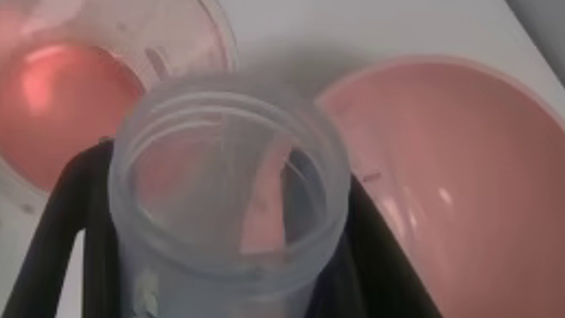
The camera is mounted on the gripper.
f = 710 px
What's the camera's distance to the surface at <487, 49>? Use cm. Just the number. 37.6
Please tell me whether the surface at <563, 156> or the surface at <388, 314> is farther from the camera. surface at <563, 156>
How far apart, point to point, are the surface at <388, 314> and the container at <97, 51>? Use cm. Just the number. 23.1
